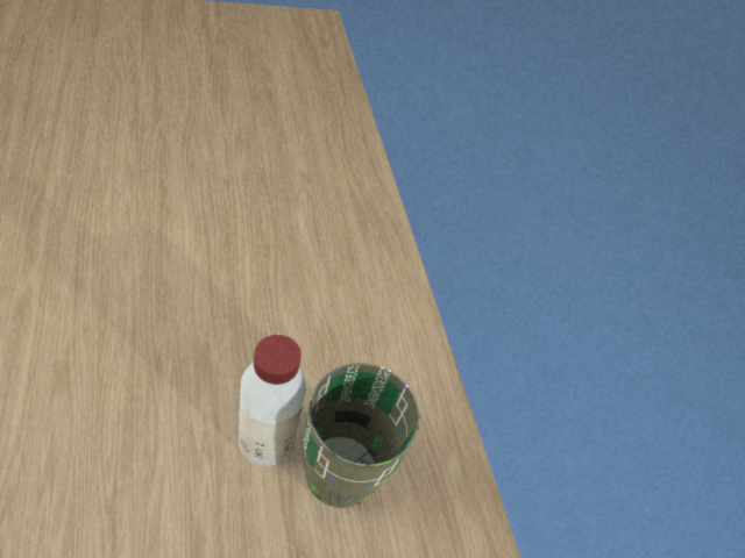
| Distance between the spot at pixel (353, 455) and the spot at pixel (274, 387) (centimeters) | 13.3 |
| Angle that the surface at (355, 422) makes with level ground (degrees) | 83 |
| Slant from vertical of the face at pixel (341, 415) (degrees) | 6 |
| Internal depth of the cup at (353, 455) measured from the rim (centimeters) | 10.6 |
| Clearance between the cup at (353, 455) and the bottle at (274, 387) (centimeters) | 0.6 |
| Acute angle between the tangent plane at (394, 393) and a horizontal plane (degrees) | 89 |
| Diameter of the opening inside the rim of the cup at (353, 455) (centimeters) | 7.2 |
